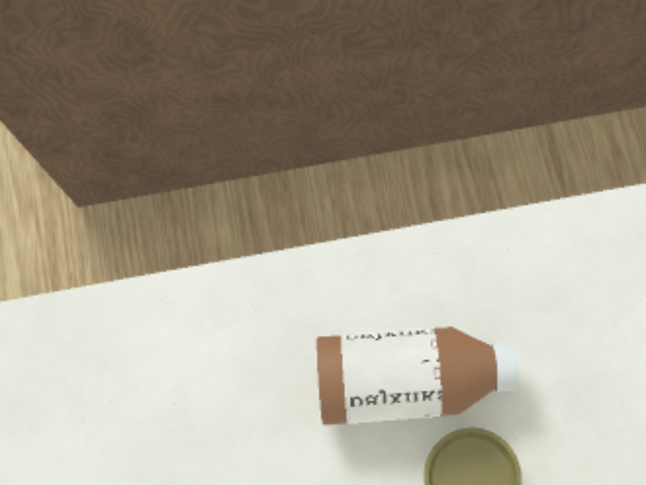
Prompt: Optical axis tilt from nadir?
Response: 17 deg

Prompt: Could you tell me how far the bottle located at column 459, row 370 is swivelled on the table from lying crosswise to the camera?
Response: 3 deg

